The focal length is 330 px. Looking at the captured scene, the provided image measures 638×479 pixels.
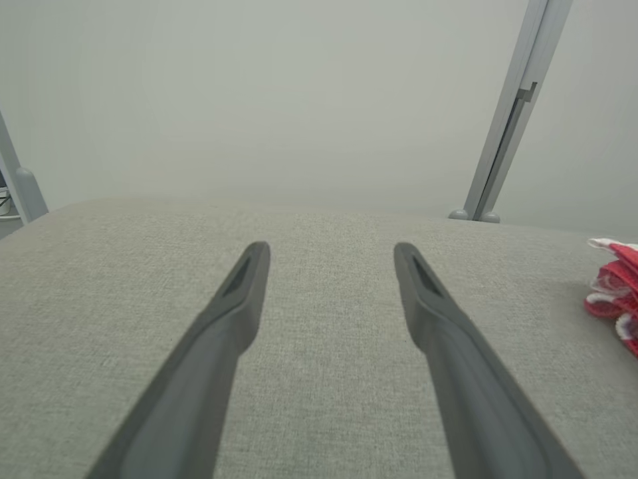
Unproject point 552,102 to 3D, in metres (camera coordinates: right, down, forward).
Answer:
(0.427, -0.252, 0.551)

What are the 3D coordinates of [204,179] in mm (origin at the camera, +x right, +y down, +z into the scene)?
(-243, -130, 708)

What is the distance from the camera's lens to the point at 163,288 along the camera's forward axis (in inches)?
10.35

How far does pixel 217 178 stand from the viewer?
702 millimetres

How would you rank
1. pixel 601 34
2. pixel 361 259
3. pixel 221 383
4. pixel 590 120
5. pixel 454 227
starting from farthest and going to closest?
pixel 590 120, pixel 601 34, pixel 454 227, pixel 361 259, pixel 221 383

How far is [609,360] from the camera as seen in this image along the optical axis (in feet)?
0.68

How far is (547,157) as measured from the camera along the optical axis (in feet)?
1.99

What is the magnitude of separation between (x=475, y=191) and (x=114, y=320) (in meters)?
0.65

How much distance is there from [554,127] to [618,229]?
12.05 inches

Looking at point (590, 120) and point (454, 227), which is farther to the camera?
point (590, 120)

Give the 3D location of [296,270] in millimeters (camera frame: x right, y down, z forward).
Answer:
(-19, 26, 285)

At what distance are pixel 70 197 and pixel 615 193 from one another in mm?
1201

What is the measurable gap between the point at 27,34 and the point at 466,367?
0.86 meters

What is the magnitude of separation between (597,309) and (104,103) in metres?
0.82

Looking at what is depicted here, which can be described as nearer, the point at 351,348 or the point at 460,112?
the point at 351,348

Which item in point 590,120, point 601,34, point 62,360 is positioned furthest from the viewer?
point 590,120

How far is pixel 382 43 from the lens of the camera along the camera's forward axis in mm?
533

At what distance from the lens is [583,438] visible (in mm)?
168

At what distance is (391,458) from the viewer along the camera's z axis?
0.16 m

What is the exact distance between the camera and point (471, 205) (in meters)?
0.67

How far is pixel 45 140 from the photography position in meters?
0.70

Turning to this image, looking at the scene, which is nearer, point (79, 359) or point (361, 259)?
point (79, 359)

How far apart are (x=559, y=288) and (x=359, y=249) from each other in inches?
7.15
